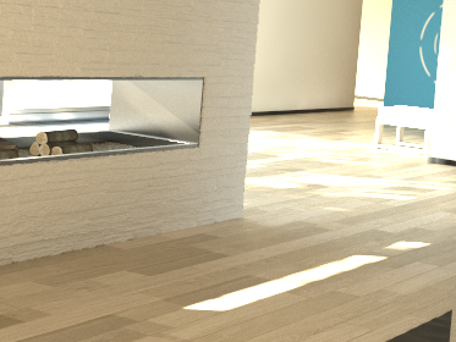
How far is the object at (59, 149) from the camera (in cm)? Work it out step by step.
Opposite edges: (40, 151), (83, 146)
True size ≈ 23.2 cm
Apparent size = √((83 - 40)² + (151 - 146)²) = 43 px
Focal length ≈ 1080 px
Depth = focal length × true size / apparent size = 1080 × 23.2 / 43 = 582.7 cm
